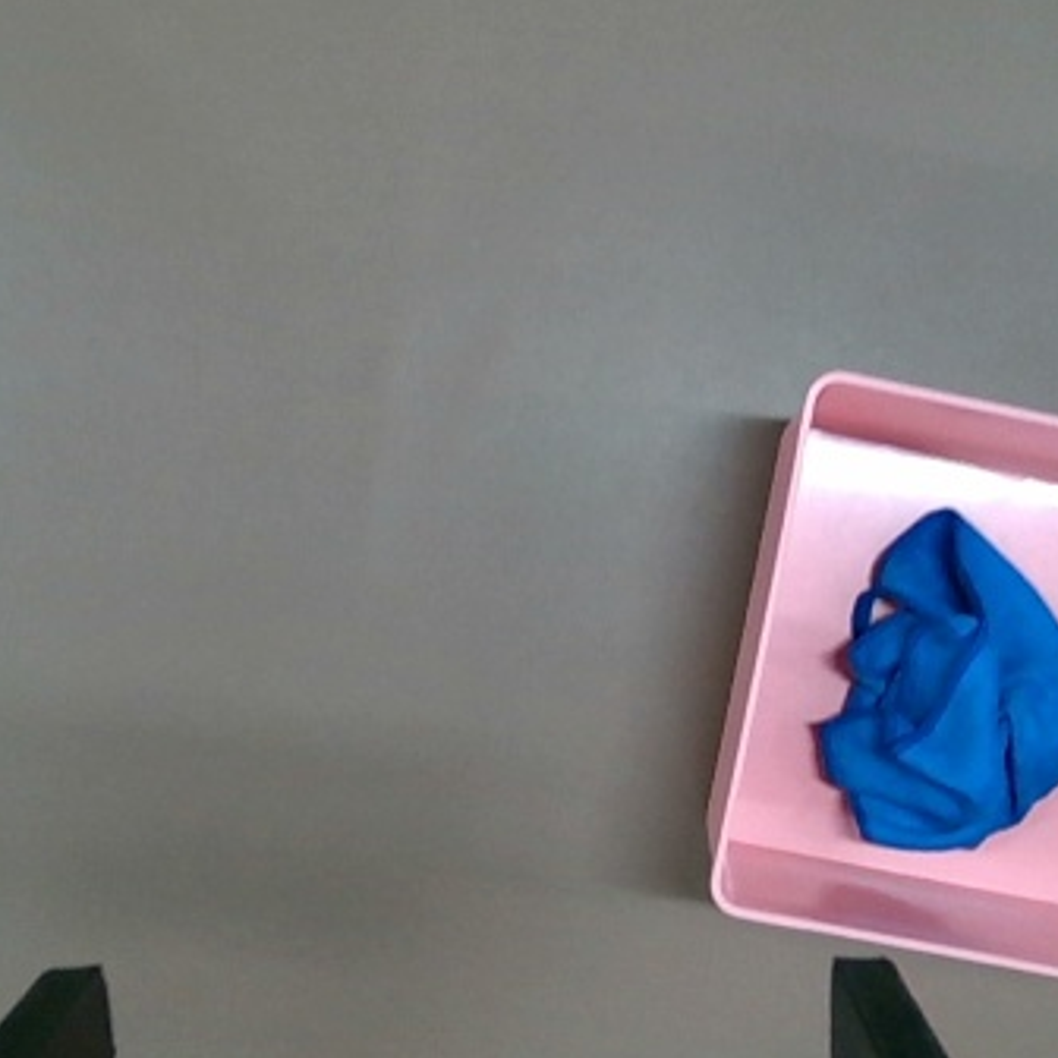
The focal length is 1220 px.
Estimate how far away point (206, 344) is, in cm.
63.4
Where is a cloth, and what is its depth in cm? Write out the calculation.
Position in the image: (955, 738)
Edge pixels: (839, 783), (1043, 605)
Span in pixels = √((1043 - 839)² + (783 - 605)²) = 271 px
Real span ≈ 13.5 cm
Distance from the camera = focal length × real span / span in pixels = 1220 × 13.5 / 271 = 60.8 cm
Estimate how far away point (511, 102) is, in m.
0.63
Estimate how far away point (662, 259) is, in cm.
63.3
